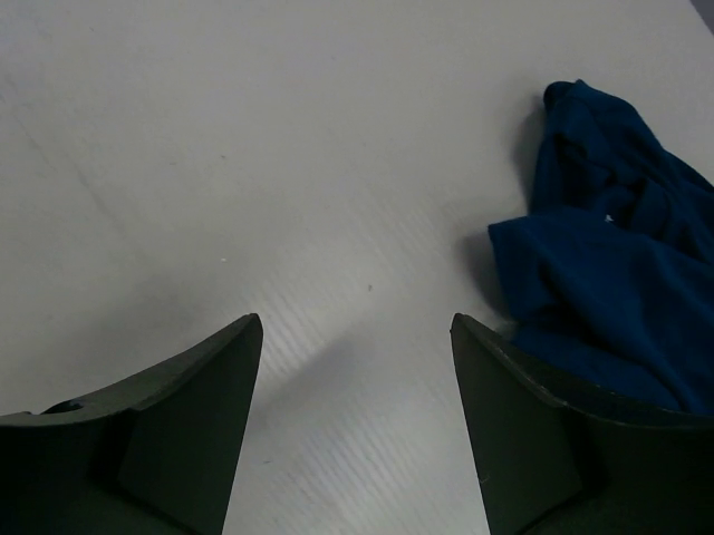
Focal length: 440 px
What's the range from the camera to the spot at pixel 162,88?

That's 219mm.

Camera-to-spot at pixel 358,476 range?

I'd say 214mm.

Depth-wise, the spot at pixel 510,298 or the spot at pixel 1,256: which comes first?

I'd say the spot at pixel 1,256.

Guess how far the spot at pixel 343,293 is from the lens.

230mm or so.

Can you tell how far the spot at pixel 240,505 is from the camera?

Roughly 194mm from the viewpoint.

